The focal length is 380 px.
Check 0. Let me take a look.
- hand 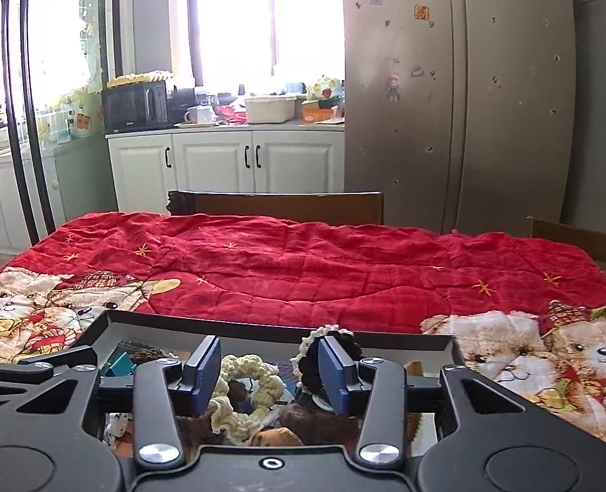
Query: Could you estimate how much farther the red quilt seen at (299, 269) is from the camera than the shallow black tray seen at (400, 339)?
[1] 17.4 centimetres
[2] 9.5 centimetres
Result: [1] 17.4 centimetres
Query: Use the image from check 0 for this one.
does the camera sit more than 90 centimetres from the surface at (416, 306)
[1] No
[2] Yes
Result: [1] No
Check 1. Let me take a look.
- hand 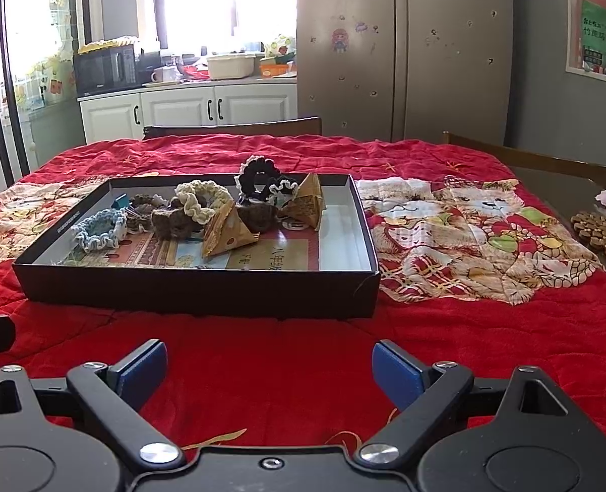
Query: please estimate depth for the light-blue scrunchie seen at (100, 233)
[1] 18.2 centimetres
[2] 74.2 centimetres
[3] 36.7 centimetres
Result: [3] 36.7 centimetres
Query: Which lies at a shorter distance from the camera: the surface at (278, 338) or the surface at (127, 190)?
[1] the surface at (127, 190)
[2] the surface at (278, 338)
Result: [2] the surface at (278, 338)
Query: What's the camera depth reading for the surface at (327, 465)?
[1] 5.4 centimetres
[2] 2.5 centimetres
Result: [1] 5.4 centimetres
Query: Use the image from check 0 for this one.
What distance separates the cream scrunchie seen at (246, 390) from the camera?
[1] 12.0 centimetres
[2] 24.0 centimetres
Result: [2] 24.0 centimetres
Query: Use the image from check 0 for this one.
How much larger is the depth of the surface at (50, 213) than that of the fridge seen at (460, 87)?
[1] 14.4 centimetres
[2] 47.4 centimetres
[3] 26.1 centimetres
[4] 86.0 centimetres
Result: [2] 47.4 centimetres
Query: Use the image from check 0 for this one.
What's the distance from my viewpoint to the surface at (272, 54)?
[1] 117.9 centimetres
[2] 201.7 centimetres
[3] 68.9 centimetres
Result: [2] 201.7 centimetres
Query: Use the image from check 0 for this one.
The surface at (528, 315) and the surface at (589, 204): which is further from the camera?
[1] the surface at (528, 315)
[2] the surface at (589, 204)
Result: [2] the surface at (589, 204)
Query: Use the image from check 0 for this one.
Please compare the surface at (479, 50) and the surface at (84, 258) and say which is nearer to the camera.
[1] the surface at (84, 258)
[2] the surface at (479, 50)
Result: [1] the surface at (84, 258)
